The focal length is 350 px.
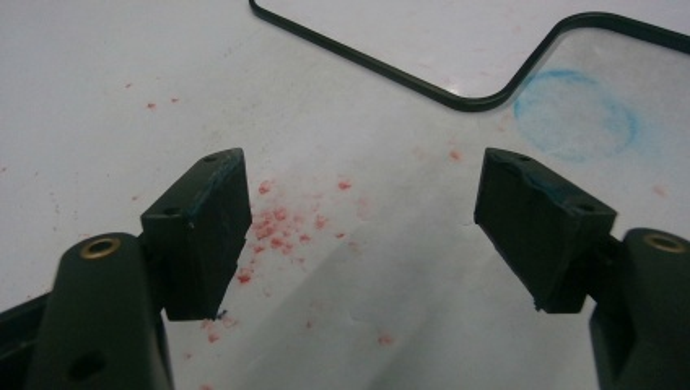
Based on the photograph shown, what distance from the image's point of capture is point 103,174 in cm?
15.7

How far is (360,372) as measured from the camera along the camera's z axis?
0.107 meters

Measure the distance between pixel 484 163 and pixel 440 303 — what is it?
47 millimetres

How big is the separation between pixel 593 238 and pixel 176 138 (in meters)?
0.161

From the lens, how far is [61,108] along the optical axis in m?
0.183

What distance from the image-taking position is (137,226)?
0.462ft

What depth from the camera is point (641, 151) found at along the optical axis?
133 mm

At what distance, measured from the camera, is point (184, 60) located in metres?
0.190

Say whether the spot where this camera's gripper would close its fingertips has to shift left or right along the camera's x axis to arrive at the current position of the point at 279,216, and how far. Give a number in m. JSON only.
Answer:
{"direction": "left", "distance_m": 0.030}

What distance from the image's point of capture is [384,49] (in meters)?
0.172

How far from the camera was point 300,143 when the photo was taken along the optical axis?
15.3 centimetres

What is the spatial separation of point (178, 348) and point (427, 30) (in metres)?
0.174

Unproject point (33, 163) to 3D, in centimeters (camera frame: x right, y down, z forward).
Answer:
(-14.8, -1.5, 16.6)

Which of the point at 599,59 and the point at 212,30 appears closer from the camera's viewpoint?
the point at 599,59

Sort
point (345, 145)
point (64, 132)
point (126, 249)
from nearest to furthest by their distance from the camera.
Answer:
point (126, 249) → point (345, 145) → point (64, 132)

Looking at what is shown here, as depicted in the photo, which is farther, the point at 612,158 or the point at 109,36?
the point at 109,36

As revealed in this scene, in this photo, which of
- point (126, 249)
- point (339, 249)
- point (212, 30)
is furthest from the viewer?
point (212, 30)

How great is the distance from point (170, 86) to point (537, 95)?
0.579ft

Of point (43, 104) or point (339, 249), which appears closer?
point (339, 249)

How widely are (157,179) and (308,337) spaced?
0.312 feet

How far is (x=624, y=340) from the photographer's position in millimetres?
62

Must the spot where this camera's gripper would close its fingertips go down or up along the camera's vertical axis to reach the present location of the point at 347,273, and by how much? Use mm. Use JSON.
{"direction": "down", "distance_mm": 32}

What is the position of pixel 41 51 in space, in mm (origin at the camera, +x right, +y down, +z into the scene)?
(-183, -87, 211)

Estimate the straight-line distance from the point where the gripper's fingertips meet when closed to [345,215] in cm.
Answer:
2.9

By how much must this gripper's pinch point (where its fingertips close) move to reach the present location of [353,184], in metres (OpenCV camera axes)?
(-0.001, 0.000, 0.032)

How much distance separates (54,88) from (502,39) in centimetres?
23.5

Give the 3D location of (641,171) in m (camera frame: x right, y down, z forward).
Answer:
(0.109, -0.009, 0.129)
